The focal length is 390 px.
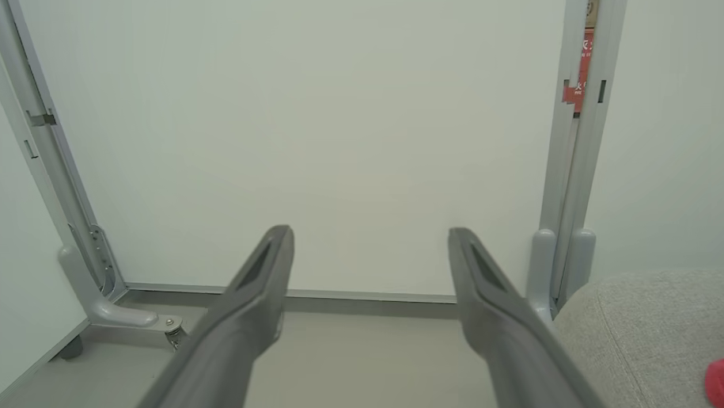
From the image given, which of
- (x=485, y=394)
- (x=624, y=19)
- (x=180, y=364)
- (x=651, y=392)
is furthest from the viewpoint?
(x=485, y=394)

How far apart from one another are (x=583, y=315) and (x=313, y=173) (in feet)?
1.634

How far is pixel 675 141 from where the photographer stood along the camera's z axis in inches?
24.28

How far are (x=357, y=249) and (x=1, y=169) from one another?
646 mm

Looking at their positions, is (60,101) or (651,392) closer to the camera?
(651,392)

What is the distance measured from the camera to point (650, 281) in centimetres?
39.6

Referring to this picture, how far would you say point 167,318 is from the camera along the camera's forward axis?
81.1 centimetres

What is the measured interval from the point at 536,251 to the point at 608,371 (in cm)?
41.0

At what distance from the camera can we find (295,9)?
628 millimetres

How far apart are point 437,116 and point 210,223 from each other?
518mm

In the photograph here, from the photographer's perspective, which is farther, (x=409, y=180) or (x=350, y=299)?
(x=350, y=299)

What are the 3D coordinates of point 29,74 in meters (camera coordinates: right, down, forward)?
(-0.654, -0.254, 0.733)

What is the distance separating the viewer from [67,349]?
81.0 cm

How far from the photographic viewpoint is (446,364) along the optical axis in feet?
2.412

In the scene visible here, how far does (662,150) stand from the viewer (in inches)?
24.60

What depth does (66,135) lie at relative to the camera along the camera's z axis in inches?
31.05

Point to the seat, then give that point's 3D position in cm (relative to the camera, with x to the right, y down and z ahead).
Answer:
[641,364], at (22.9, 13.2, 31.4)

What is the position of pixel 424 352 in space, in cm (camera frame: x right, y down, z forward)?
(12.3, 29.5, 76.5)
